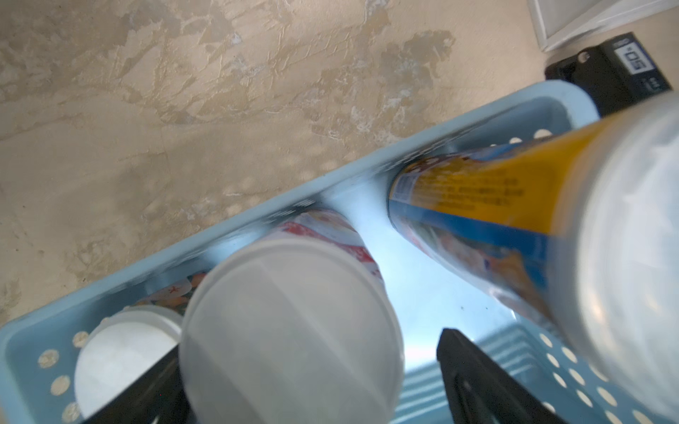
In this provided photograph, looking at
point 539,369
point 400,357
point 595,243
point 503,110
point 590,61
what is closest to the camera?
point 595,243

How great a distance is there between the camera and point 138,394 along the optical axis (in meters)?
0.062

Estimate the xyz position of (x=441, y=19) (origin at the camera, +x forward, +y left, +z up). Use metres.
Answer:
(0.171, -0.080, 0.127)

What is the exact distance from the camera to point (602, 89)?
0.532 feet

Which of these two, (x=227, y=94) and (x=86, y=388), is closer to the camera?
(x=86, y=388)

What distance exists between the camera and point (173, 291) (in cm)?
14.9

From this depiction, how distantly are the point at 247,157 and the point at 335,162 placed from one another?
2.59 inches

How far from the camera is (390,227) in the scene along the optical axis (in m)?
0.181

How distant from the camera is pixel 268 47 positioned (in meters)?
0.174

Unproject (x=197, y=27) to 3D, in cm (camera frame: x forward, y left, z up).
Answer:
(17.3, 9.7, 12.3)

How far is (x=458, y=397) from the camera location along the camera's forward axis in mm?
83

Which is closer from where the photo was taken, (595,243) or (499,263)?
(595,243)

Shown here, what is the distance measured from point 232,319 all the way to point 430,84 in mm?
186

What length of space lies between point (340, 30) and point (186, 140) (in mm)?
136

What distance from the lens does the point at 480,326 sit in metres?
0.185

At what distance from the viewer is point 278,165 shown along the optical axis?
179 mm

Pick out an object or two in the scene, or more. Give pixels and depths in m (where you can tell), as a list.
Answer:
- white-lidded can (290, 330)
- tall can (515, 220): 0.063 m

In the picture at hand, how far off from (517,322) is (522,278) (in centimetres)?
17.0
